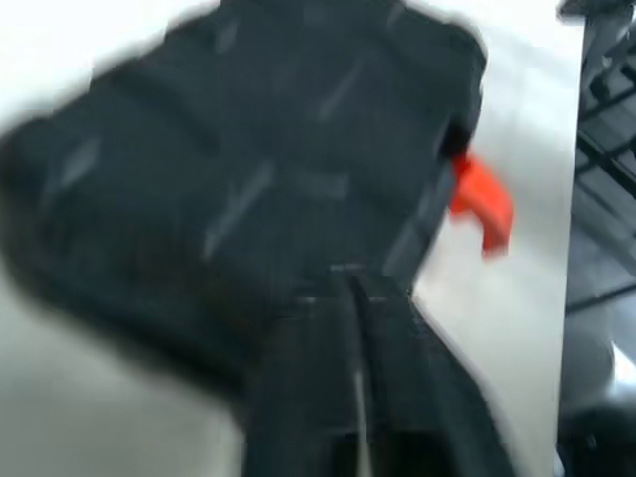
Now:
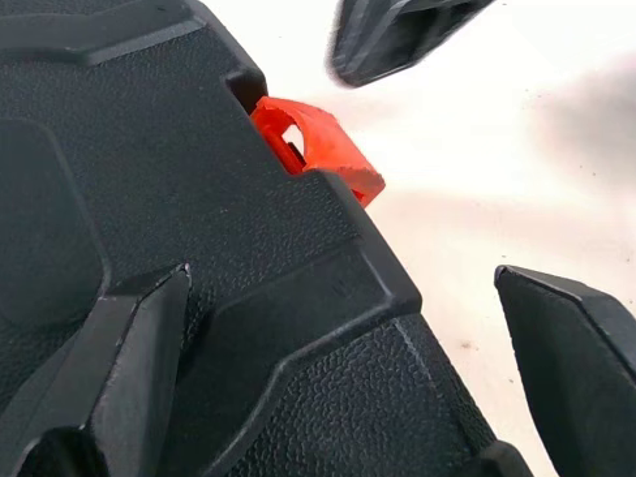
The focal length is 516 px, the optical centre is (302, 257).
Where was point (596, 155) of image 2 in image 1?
hidden
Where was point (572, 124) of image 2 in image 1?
hidden
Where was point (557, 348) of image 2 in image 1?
[385, 169]
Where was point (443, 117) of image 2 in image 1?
hidden
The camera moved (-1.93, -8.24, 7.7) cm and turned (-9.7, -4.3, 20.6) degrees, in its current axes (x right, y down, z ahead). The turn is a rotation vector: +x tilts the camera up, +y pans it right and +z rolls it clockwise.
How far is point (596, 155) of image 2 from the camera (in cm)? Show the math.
In image 1: hidden, so can't triangulate
Estimated depth: about 20.4 cm
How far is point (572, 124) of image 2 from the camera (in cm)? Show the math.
In image 1: hidden, so can't triangulate
Estimated depth: about 21.2 cm
